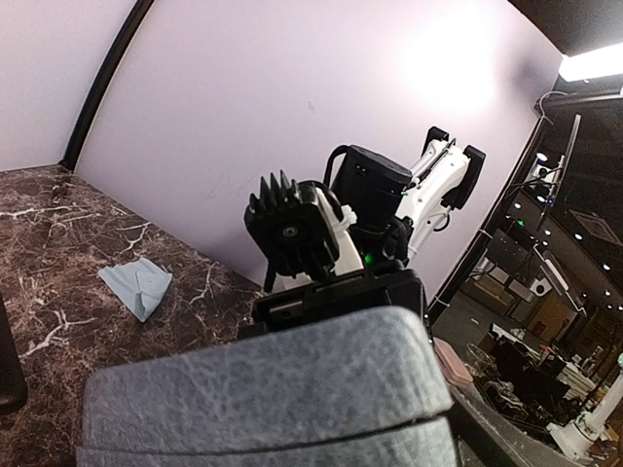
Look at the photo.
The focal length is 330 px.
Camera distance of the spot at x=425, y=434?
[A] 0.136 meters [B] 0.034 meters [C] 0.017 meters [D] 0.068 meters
[B]

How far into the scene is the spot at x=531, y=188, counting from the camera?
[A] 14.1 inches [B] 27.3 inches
[B]

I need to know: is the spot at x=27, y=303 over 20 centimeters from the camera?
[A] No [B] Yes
[B]

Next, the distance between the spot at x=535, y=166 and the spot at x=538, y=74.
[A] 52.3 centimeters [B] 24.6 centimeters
[B]

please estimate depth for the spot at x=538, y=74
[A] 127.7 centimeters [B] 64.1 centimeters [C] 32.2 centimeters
[B]

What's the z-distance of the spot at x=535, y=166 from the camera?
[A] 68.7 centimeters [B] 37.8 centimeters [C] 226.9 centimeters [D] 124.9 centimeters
[A]

